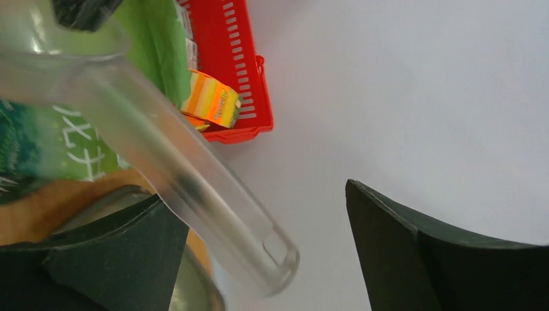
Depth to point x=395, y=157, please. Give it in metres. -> 0.556
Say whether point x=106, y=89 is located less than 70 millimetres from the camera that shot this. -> No
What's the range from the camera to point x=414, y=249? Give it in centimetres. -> 7.8
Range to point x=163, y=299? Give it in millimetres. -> 108
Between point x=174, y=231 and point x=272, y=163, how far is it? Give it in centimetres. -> 53.3
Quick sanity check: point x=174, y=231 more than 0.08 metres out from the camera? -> Yes
